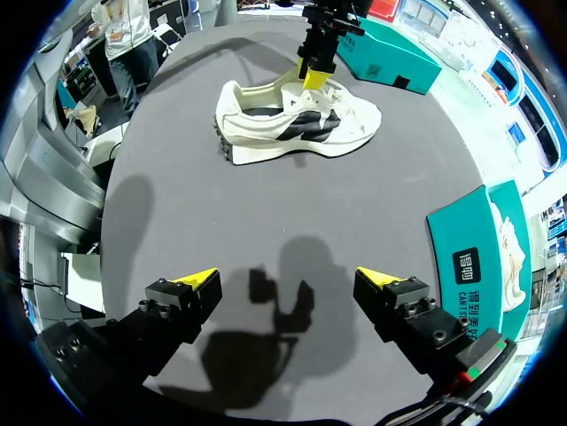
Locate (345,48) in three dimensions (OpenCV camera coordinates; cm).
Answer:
(18.0, -48.1, 41.1)

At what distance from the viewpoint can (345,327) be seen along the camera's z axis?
21.1 centimetres

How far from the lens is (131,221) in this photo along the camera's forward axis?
0.24 metres

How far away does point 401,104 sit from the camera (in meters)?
0.39

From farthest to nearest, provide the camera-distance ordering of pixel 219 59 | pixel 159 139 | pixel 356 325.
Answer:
pixel 219 59 > pixel 159 139 > pixel 356 325

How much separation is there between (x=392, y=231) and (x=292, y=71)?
292 mm

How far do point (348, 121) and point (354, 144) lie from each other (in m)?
0.04

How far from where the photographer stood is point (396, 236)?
26.3 cm

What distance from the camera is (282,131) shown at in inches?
9.43

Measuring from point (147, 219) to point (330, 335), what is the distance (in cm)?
32.7

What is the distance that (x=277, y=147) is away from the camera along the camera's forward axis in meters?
0.28

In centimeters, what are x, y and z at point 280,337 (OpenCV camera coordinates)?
(-1.0, 17.6, 20.3)

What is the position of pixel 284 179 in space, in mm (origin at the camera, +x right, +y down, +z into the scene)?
(-4, -37, 284)

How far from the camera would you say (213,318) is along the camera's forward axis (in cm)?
20.5

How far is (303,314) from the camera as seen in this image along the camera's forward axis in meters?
0.22

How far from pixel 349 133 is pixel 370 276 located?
0.807 ft

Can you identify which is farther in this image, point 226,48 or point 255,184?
point 226,48

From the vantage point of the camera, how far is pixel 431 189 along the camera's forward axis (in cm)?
30.2

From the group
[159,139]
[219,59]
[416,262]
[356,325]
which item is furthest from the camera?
[219,59]

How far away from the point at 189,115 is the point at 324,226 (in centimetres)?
34.3

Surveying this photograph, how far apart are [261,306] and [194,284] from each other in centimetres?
16.8

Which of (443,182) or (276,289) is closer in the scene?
(276,289)

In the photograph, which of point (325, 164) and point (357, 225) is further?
point (325, 164)
